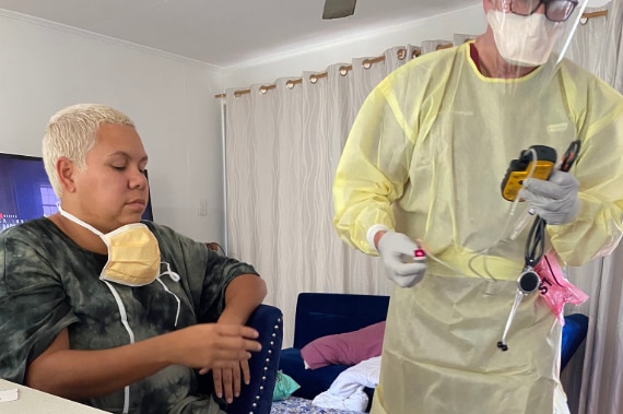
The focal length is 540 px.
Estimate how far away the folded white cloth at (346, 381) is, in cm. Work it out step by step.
Opposite edges: (326, 409), (381, 356)
True size ≈ 32.3 cm
Size in the image = sqrt((381 - 326)^2 + (409 - 356)^2) = 76 px
Distance = focal length * true size / size in the image = 540 * 32.3 / 76 = 229.5 cm
